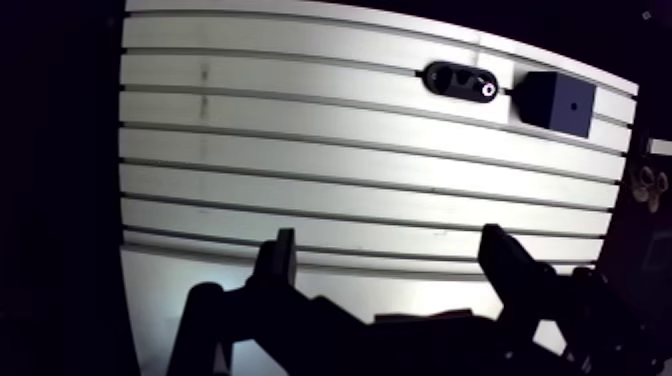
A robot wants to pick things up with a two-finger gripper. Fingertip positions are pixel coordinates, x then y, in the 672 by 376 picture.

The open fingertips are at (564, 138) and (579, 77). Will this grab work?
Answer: Yes

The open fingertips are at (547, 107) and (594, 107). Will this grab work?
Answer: No

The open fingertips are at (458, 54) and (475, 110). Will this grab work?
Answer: Yes

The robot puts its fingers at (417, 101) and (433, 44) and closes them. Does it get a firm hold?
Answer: No

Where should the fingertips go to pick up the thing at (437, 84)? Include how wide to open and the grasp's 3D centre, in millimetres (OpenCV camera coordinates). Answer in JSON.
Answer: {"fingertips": [[458, 106], [464, 56]], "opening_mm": 68, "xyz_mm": [182, -144, 461]}

